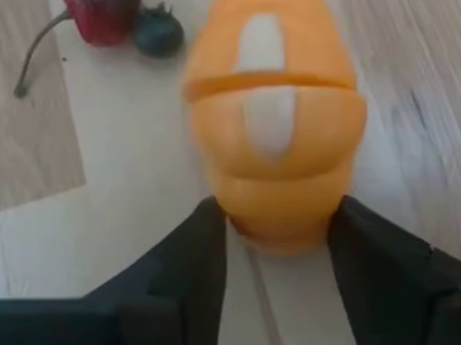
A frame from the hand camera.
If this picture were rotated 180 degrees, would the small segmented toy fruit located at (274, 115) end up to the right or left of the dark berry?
Left
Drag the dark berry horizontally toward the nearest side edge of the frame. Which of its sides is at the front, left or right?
Left
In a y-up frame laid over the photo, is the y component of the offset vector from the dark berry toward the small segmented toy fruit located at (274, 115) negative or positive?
Negative
